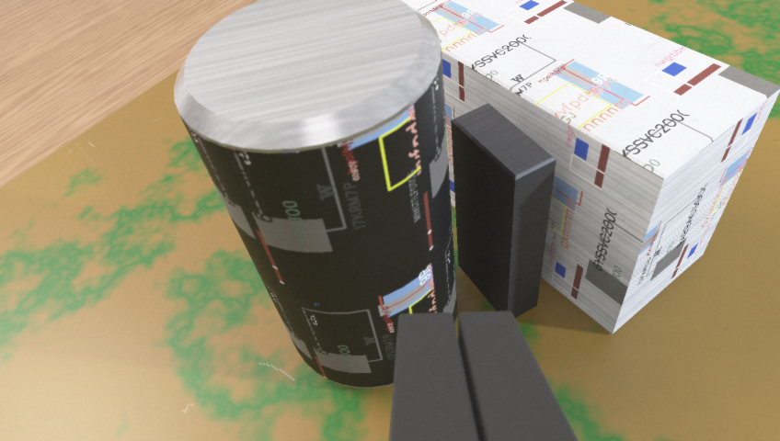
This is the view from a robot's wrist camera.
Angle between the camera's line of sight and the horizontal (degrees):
48 deg
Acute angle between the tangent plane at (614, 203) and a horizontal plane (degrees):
90 deg
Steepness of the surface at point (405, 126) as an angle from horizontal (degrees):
90 deg
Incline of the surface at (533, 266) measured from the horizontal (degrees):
90 deg
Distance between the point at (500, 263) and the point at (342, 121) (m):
0.098 m
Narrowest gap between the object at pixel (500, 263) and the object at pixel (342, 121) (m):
0.008 m
